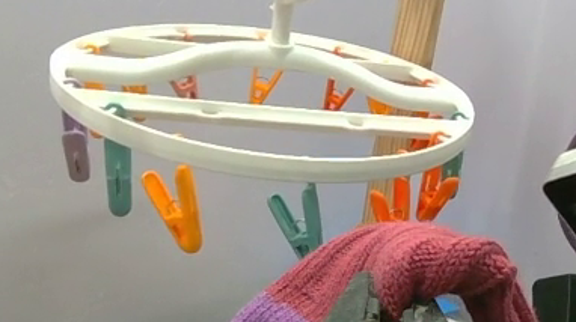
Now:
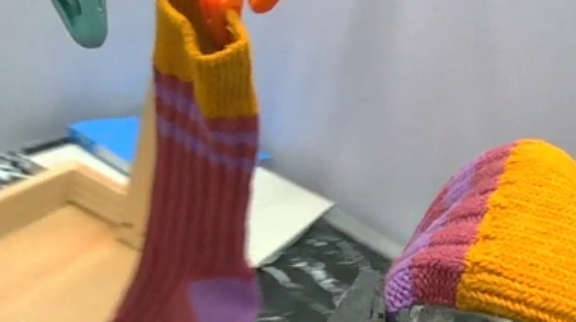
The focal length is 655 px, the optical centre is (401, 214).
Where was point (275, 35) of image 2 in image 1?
[454, 205]
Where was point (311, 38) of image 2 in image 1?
[484, 205]
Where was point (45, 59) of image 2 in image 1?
[281, 247]
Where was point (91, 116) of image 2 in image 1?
hidden
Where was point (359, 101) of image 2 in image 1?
[530, 255]
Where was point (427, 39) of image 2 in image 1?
out of view
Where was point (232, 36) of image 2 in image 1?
hidden
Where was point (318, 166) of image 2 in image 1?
hidden
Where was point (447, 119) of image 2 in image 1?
out of view
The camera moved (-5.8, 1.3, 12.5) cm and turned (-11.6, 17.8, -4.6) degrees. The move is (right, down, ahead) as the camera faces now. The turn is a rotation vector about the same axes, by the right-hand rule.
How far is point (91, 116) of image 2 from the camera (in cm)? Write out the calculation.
Match in image 1: hidden, so can't triangulate
Depth by eye ≈ 88.6 cm
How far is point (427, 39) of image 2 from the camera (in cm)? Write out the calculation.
Match in image 1: out of view, so can't triangulate
Depth by eye ≈ 80.7 cm
